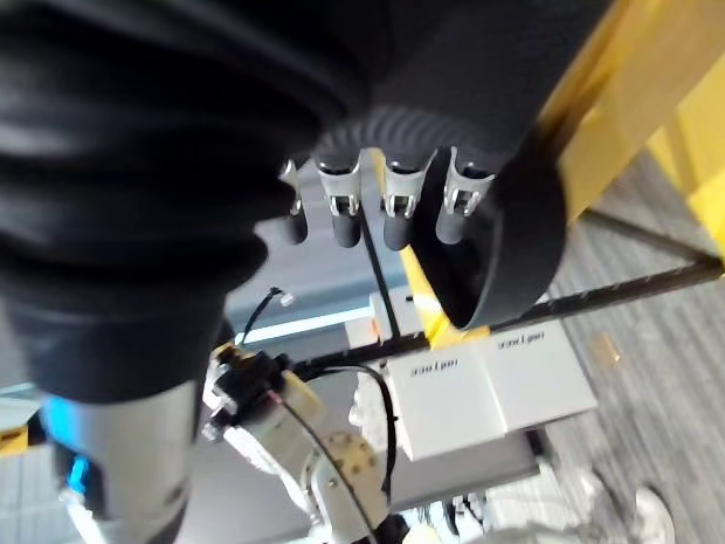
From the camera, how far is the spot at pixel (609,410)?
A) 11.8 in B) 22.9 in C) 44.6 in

C) 44.6 in

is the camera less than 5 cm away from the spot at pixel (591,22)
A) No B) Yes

A) No

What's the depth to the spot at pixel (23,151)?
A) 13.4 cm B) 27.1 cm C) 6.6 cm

C) 6.6 cm

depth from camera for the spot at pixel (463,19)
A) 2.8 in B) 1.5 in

A) 2.8 in

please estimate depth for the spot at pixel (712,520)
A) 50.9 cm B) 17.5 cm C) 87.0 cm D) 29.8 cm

C) 87.0 cm

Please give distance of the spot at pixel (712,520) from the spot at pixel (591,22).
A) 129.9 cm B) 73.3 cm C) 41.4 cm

A) 129.9 cm

